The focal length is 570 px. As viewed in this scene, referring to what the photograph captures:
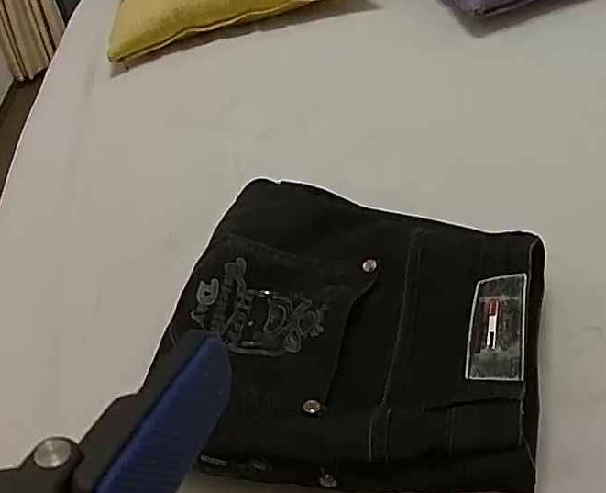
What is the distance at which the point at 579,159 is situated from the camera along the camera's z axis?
1.677 ft

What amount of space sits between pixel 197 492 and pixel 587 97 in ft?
1.905

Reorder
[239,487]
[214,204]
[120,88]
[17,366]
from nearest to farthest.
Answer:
[239,487]
[17,366]
[214,204]
[120,88]

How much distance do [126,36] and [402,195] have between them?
54.5 cm

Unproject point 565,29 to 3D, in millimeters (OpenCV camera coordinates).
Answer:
(374, -316, 713)

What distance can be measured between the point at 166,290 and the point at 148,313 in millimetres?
27

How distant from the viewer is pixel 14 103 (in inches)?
93.26

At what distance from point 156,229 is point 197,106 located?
216 millimetres

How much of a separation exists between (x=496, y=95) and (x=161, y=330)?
0.450m

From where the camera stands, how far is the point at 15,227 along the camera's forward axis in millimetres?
582

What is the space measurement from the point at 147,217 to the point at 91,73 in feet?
1.323

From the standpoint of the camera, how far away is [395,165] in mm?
552

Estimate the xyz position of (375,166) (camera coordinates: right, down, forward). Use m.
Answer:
(0.072, -0.079, 0.554)

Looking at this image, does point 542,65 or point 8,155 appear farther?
point 8,155

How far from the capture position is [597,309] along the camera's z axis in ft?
1.274

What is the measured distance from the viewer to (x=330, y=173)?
1.837 feet

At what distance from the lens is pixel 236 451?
332 millimetres

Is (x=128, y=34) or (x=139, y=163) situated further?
(x=128, y=34)

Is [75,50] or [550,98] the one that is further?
[75,50]

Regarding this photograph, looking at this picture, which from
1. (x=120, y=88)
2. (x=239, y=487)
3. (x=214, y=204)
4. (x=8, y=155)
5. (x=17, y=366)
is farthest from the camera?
(x=8, y=155)

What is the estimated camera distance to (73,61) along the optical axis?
34.51 inches

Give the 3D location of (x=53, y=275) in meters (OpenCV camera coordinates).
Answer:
(-0.248, 0.035, 0.517)

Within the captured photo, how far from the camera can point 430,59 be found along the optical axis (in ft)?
2.287
